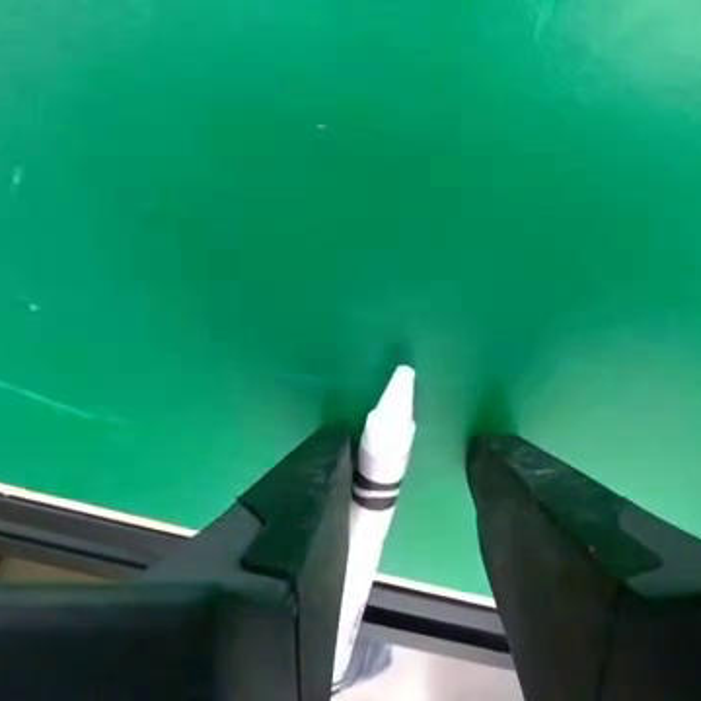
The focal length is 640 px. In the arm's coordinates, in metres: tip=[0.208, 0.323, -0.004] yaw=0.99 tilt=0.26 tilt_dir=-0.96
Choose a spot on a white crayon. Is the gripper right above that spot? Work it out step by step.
White crayon: at (378, 478)
Spot straight below the gripper: (425, 451)
Gap right in the image ≈ -0.008 m
Gap up in the image ≈ -0.003 m
Image right, in the arm's axes = (cos(yaw), sin(yaw)) = (cos(0.99), sin(0.99)) = (0.549, 0.836)
Image up, in the arm's axes = (-sin(yaw), cos(yaw)) = (-0.836, 0.549)
Move = gap right × image right + gap up × image up = -0.008 × (0.549, 0.836) + (-0.003) × (-0.836, 0.549) = (-0.002, -0.008) m
Goal = tip + move = (0.208, 0.323) + (-0.002, -0.008) = (0.206, 0.315) m
Distance to move = √((-0.002)² + (-0.008)²) = 0.008 m
Lined up (within 0.02 m)? 0.008 < 0.02, so yes
